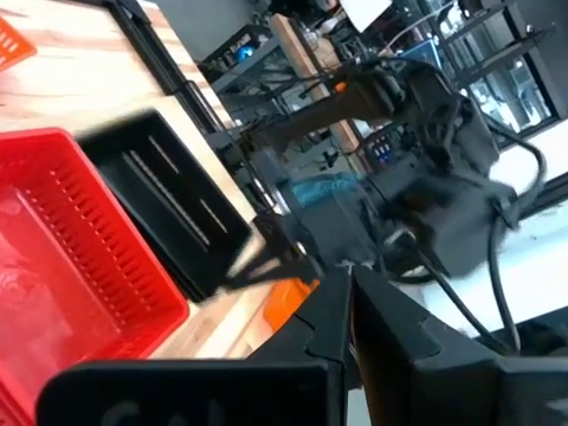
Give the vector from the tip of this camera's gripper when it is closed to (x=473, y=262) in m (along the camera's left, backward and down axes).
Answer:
(-0.122, -0.165, 0.016)

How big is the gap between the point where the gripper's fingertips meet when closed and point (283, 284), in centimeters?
65.3

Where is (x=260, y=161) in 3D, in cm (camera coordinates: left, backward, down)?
(2.0, -34.2, -4.5)

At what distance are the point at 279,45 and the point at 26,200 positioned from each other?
197.5 centimetres

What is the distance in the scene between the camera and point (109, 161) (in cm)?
36.6

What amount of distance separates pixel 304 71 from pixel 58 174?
1.814 meters

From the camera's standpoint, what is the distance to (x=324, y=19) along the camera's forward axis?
2.156 metres

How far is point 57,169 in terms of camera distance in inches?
10.60

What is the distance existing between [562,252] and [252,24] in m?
4.285

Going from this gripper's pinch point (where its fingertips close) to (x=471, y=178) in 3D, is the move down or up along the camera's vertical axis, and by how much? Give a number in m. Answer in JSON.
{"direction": "up", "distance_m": 0.047}

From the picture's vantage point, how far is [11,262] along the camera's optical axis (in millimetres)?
253

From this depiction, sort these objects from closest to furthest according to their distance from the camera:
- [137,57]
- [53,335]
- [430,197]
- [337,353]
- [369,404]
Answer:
[337,353], [369,404], [53,335], [430,197], [137,57]

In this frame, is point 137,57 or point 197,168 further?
point 137,57

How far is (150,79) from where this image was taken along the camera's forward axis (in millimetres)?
765

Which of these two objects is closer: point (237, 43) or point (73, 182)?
point (73, 182)

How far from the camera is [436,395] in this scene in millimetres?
48

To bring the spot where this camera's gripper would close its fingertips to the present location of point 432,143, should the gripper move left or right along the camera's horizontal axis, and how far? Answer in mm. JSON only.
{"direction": "right", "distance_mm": 108}

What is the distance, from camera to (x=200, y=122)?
2.671 feet

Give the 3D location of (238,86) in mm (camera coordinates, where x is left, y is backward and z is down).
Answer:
(301, -2616, -848)

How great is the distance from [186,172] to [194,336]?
0.281m

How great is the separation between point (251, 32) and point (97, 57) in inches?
85.21

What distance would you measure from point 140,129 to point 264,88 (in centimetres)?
286.2

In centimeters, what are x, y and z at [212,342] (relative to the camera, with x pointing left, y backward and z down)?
(10.6, -58.1, 19.4)

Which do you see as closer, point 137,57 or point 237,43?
point 137,57

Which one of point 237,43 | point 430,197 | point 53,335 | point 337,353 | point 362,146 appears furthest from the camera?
point 237,43

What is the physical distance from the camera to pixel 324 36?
2.210 metres

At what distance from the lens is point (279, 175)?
0.344m
